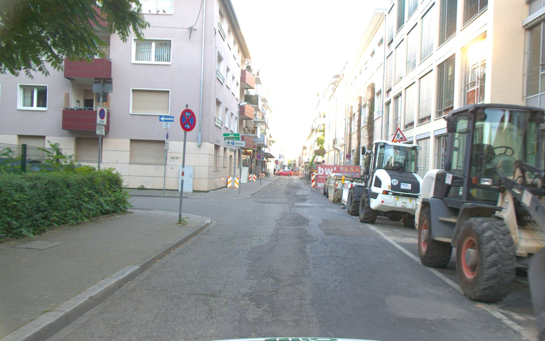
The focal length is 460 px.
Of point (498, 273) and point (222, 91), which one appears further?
point (222, 91)

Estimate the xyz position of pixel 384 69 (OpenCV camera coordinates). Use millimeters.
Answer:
(8117, -7070, 34609)

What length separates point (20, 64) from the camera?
35.1 ft

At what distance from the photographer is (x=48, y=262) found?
23.6ft

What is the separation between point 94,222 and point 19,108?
731 inches

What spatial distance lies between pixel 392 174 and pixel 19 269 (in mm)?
10414

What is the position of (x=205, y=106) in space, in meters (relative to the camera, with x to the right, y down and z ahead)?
(-4.11, -3.38, 26.36)

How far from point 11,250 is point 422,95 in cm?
2126

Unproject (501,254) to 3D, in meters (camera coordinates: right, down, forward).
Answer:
(2.65, 0.97, 5.41)

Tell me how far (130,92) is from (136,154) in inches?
134

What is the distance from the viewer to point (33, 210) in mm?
8568

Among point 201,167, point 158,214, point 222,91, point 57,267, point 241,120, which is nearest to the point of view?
point 57,267

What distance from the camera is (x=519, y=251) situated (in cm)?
549

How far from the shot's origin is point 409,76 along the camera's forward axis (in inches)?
1062

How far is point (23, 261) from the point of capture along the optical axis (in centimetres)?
709

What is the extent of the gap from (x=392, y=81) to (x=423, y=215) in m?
24.4

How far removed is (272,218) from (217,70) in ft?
48.5

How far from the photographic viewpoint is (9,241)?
8.09 m

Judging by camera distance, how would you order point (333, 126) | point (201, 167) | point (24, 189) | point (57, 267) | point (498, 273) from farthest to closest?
point (333, 126) > point (201, 167) > point (24, 189) > point (57, 267) > point (498, 273)

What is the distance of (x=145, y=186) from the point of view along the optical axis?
26377mm

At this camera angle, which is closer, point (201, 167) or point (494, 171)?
point (494, 171)

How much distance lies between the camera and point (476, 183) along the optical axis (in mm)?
6706

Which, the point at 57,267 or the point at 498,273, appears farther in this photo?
the point at 57,267
